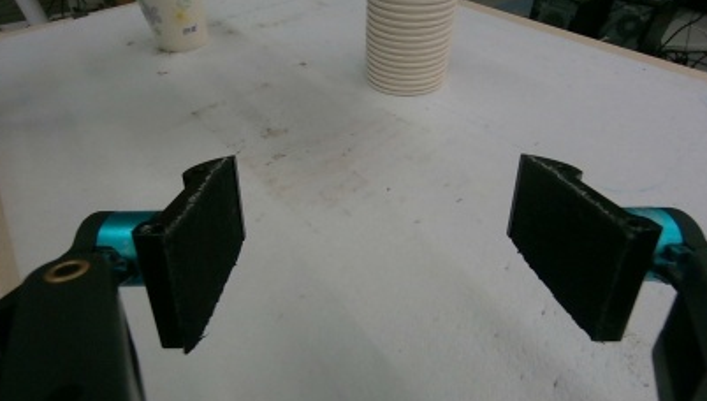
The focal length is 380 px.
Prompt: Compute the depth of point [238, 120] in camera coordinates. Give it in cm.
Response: 30.4 cm

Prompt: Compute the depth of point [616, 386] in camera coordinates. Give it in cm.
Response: 16.0 cm

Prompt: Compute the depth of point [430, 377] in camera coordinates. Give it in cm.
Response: 16.3 cm

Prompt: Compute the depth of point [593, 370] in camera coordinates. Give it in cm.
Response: 16.5 cm

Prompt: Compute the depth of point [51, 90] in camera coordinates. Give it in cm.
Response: 34.4 cm

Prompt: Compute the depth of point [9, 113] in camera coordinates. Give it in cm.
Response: 31.8 cm

